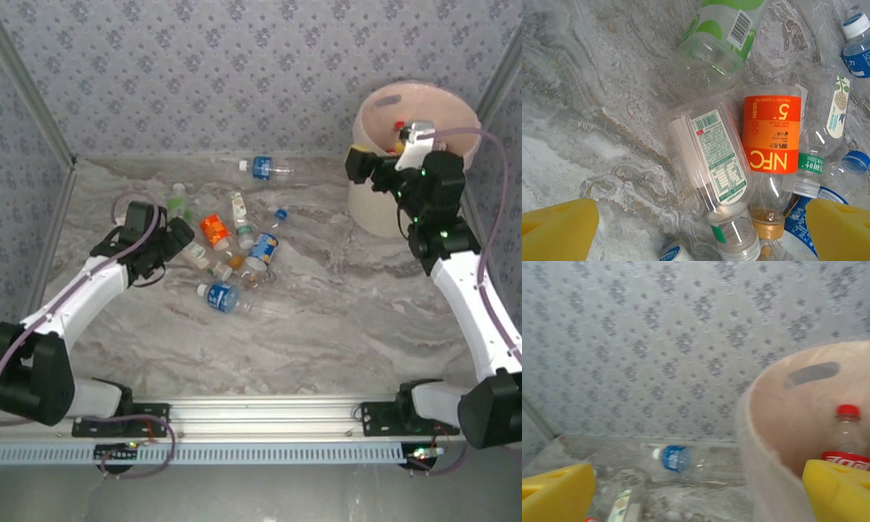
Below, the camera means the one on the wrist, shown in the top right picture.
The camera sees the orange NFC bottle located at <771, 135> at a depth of 20.4 cm.
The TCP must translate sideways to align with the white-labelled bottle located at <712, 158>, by 0.9 cm to the right.
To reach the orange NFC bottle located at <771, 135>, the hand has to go right.
